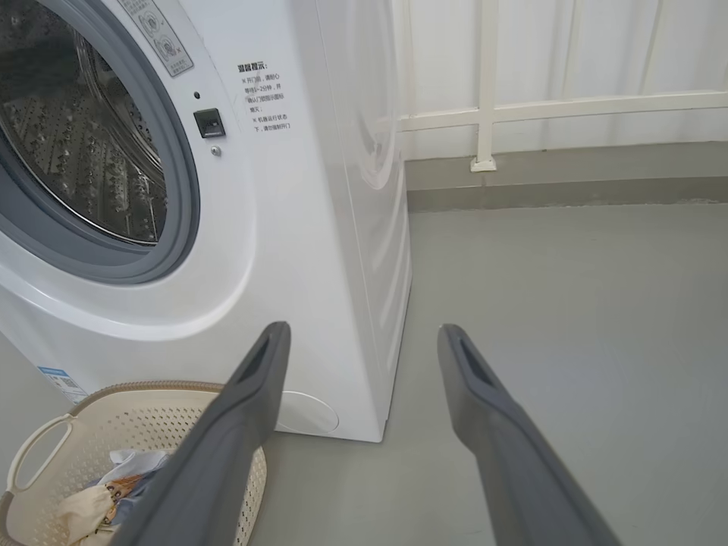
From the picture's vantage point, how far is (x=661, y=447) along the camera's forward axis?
1.553ft

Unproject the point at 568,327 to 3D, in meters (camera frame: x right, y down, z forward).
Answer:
(0.355, 0.096, 0.653)

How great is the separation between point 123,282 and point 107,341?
0.11 m

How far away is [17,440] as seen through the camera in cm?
62.2

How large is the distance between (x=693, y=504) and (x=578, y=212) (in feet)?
2.27

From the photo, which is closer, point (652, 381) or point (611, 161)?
point (652, 381)

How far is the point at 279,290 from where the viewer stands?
1.226 ft

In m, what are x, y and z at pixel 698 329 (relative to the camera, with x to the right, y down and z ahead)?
(0.550, 0.093, 0.609)

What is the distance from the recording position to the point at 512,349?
63.4cm

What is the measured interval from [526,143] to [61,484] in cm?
122.8

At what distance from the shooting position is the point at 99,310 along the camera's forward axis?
0.48 metres

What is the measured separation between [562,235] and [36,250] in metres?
0.97

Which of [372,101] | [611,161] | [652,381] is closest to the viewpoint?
[372,101]

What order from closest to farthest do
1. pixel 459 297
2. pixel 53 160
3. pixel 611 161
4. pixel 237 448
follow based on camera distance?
pixel 237 448 < pixel 53 160 < pixel 459 297 < pixel 611 161

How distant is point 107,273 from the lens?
0.44 m

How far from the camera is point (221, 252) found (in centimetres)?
38.3

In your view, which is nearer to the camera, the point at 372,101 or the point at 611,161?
the point at 372,101

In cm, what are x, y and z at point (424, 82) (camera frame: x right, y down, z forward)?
(15.5, -49.1, 95.2)

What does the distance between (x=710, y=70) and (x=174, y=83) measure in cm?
115.4

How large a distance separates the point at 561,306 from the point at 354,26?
0.59m

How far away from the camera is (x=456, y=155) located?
109.9cm

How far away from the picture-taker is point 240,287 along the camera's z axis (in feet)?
1.25

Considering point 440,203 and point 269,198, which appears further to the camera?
point 440,203
